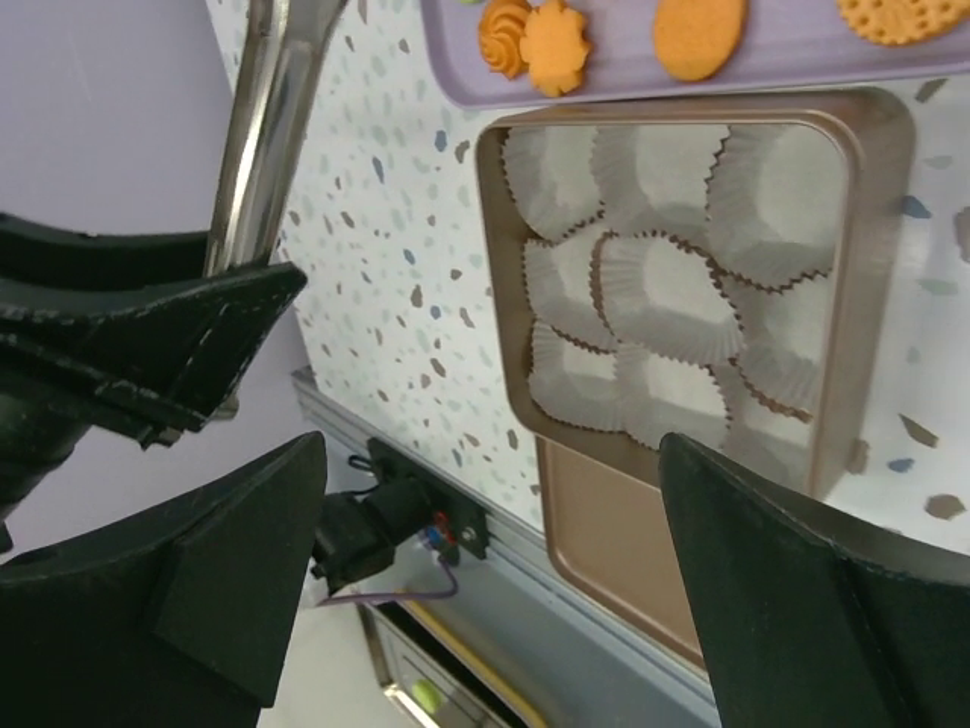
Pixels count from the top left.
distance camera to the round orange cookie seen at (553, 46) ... 29.4 cm
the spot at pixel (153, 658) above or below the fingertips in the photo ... below
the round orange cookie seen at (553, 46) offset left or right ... right: 3.0 cm
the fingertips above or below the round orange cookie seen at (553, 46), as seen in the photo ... below
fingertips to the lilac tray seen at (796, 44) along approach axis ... 16.3 cm
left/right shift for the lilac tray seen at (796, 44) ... right: 11.8 cm
